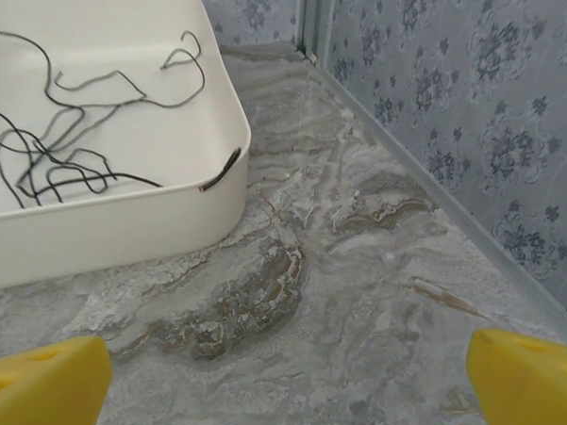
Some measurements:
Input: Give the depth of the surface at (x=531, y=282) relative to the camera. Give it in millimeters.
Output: 323 millimeters
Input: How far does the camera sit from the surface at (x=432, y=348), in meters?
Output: 0.227 meters
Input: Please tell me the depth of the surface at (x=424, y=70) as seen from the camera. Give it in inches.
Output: 15.3 inches
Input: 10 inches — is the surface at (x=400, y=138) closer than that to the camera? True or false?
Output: false
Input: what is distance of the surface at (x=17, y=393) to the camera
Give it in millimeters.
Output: 66 millimeters
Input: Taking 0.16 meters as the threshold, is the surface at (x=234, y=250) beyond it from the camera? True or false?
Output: true
